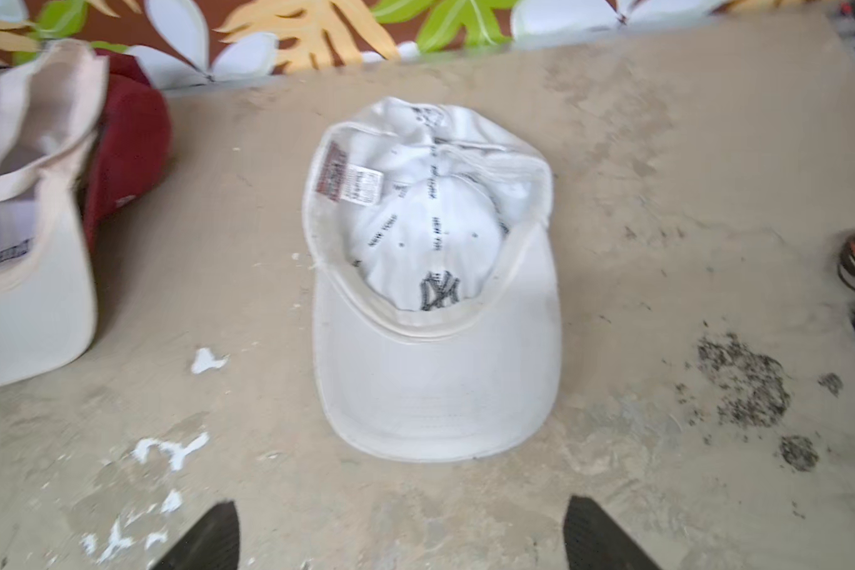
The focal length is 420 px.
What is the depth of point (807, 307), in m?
0.277
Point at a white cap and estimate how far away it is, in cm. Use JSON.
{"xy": [428, 189], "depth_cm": 34.5}
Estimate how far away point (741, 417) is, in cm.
25.6
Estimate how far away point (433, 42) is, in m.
0.494
